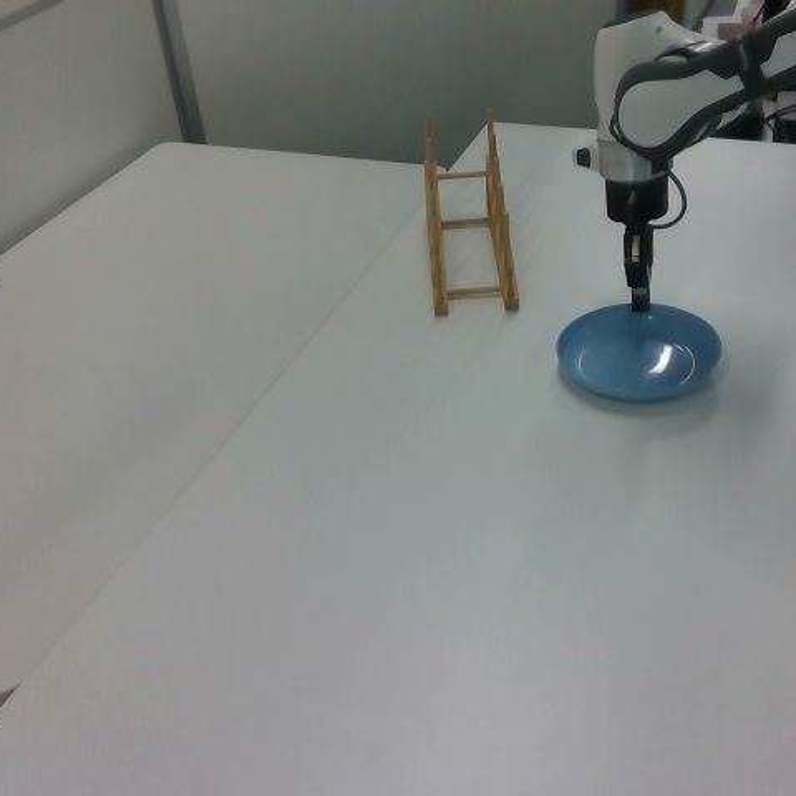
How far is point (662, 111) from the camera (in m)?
1.036
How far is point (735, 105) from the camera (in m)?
1.003
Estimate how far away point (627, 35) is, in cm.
112.4
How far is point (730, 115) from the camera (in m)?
1.107
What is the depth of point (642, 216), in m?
1.223
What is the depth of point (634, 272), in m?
1.246
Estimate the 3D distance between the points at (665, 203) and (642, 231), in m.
0.044
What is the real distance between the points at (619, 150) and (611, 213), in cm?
8.7
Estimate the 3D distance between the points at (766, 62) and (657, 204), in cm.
27.2
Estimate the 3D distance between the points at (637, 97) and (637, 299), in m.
0.317
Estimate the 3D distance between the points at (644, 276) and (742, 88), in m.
0.303
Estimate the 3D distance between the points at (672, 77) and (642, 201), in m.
0.209
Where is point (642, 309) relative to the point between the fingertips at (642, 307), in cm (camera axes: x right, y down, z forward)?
-0.2, 0.3, -0.9
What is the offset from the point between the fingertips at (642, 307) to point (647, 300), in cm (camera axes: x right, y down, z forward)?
0.3, -0.7, -1.6
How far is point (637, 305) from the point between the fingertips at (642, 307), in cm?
2.0
